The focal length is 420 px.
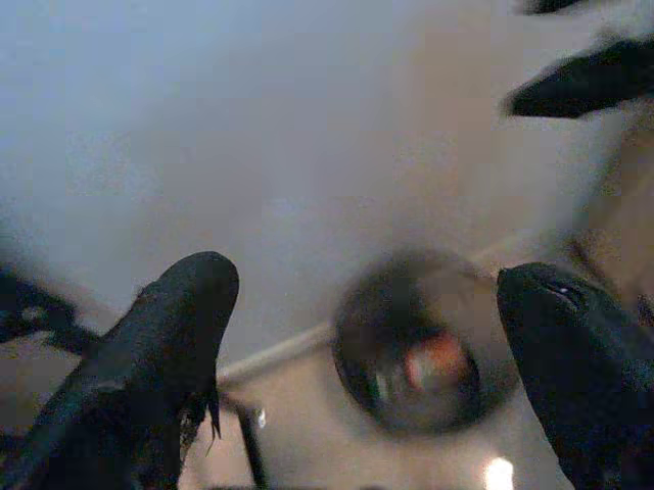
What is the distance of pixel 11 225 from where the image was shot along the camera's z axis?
330 millimetres

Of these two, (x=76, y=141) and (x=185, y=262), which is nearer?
(x=185, y=262)

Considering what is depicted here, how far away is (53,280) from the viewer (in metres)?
0.39

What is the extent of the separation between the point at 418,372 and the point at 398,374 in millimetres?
34

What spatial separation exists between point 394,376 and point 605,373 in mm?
673

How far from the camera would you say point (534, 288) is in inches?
3.29

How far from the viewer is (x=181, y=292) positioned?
0.08m

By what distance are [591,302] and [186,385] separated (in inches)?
2.84

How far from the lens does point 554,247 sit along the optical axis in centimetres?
81.8

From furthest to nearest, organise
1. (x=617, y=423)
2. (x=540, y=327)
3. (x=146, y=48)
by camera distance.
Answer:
1. (x=146, y=48)
2. (x=540, y=327)
3. (x=617, y=423)

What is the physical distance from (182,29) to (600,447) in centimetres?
29.4

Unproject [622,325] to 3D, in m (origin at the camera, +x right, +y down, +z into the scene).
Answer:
(0.048, 0.013, 0.067)

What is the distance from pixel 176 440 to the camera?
68 millimetres

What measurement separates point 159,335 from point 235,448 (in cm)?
77.6

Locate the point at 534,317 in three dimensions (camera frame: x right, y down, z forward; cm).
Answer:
(4.2, 1.5, 8.4)

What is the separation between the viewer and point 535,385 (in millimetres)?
84

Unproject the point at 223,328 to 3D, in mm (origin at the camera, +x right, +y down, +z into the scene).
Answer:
(-24, 19, 95)

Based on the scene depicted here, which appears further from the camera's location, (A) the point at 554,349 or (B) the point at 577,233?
(B) the point at 577,233

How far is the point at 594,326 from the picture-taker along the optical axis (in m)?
0.07

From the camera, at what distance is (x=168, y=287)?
78 millimetres

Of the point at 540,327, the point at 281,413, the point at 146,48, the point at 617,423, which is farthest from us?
the point at 281,413

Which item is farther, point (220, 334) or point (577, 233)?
point (577, 233)

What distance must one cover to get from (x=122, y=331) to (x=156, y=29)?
0.25 metres
